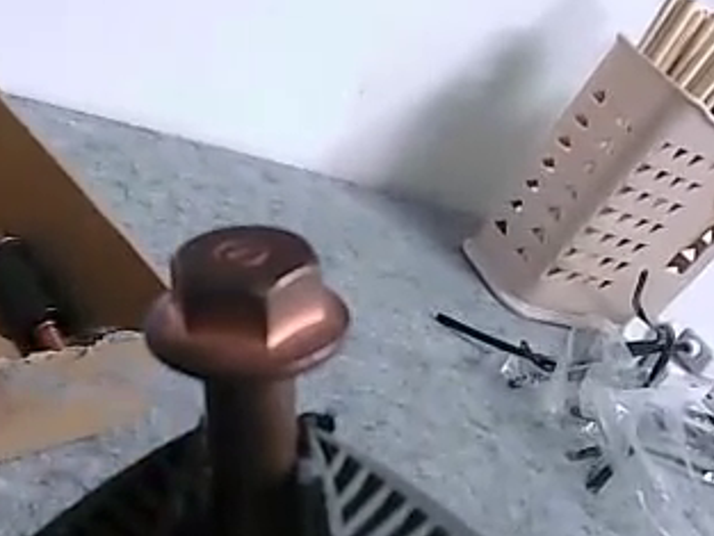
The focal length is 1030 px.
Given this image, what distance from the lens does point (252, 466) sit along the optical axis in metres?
0.12

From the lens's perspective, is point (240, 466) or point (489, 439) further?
point (489, 439)

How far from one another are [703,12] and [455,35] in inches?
5.73

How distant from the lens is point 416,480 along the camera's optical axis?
0.43m

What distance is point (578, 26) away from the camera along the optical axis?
67.6 centimetres

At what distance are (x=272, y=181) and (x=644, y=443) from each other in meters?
0.25

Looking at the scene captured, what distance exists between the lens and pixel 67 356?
283 millimetres

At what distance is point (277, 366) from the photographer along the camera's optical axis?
0.375ft

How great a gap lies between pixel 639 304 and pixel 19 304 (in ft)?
1.49

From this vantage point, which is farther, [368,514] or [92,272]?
[92,272]

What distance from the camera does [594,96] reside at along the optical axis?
2.045ft

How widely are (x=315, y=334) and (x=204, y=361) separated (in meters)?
0.01

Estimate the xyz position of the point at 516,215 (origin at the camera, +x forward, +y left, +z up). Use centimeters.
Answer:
(65.5, -10.0, 3.3)

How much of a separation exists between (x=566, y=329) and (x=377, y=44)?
21.4cm

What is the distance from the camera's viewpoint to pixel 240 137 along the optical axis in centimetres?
59.3

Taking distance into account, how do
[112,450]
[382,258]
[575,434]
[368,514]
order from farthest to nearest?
[382,258], [575,434], [112,450], [368,514]

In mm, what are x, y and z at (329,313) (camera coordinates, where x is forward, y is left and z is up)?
(120, 3, -5)

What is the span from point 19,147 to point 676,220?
0.43 metres

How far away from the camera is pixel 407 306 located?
55.8 centimetres

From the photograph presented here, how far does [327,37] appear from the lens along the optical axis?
57.6cm

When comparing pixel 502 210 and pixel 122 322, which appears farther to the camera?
pixel 502 210

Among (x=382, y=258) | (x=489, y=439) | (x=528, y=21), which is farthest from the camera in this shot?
(x=528, y=21)

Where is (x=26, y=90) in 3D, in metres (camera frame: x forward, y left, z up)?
(0.500, 0.162, 0.087)
